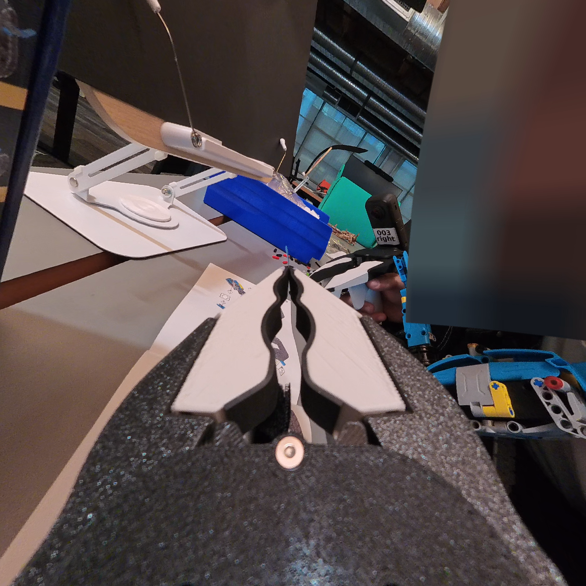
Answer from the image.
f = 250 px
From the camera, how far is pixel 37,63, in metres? Depth: 0.091 metres.
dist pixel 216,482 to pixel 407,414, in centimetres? Straight line: 4.7 centimetres.
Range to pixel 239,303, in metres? Approximately 0.103 metres.
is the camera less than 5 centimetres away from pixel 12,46 no
